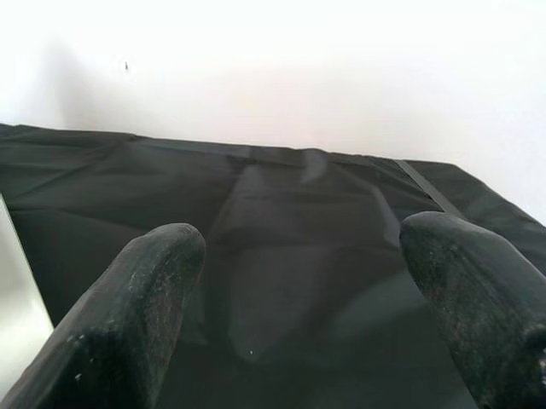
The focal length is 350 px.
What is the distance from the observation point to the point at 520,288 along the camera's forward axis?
6.0 cm

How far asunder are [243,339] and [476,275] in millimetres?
154

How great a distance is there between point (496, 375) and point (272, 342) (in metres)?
0.15

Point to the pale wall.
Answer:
[281,68]

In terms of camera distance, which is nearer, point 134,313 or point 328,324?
point 134,313

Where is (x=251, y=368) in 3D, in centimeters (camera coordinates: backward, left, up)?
(-17.4, 1.1, -8.5)

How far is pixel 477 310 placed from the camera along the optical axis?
0.07m

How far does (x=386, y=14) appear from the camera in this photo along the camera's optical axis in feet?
1.47

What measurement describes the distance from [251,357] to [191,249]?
117 mm

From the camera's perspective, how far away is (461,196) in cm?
34.8

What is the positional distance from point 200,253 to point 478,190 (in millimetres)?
358

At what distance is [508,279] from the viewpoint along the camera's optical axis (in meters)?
0.06

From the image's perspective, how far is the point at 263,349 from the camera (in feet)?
0.62

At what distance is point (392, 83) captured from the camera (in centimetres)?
48.3

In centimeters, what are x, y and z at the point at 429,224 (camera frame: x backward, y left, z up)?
(-8.7, -3.9, -0.6)

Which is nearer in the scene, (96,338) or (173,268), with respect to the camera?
(96,338)

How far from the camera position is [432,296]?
85 millimetres

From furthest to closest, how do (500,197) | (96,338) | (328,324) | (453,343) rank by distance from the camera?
(500,197) > (328,324) > (453,343) > (96,338)
